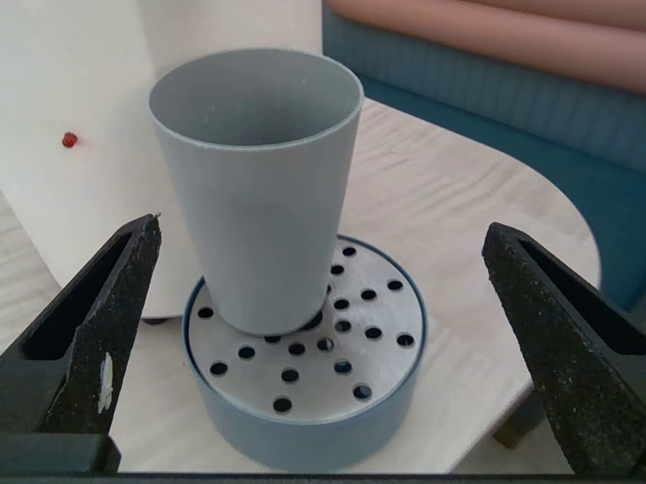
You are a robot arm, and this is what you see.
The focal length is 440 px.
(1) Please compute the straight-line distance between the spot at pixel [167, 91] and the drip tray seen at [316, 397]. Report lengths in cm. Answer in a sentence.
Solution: The vector from the spot at pixel [167, 91] to the drip tray seen at [316, 397] has a length of 14.1 cm.
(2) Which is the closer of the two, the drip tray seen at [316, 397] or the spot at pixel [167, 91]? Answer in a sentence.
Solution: Between the drip tray seen at [316, 397] and the spot at pixel [167, 91], the one closer to the camera is the spot at pixel [167, 91].
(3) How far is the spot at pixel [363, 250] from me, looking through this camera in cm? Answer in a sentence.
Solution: In this image, the depth of the spot at pixel [363, 250] is roughly 25.6 cm.
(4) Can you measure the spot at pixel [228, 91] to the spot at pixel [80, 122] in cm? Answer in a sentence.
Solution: The actual distance between the spot at pixel [228, 91] and the spot at pixel [80, 122] is close to 6.4 cm.
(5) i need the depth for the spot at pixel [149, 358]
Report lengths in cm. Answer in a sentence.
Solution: Relative to the camera, the spot at pixel [149, 358] sits at a depth of 25.8 cm.
